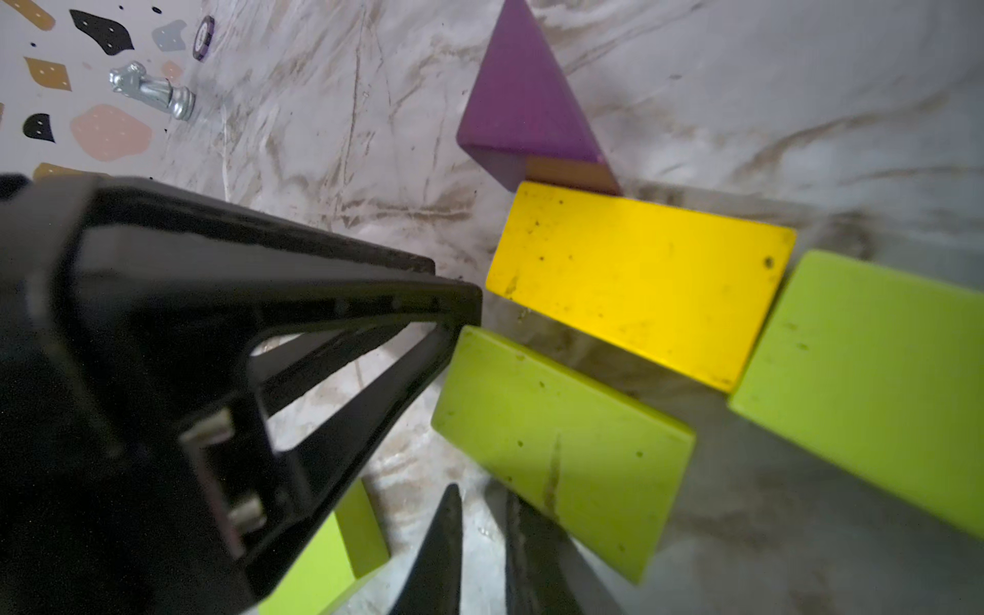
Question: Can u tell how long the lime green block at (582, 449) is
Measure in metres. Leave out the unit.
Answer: 0.058

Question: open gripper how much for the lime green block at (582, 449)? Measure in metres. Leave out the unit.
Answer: 0.030

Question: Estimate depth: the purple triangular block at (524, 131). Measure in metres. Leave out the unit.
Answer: 0.077

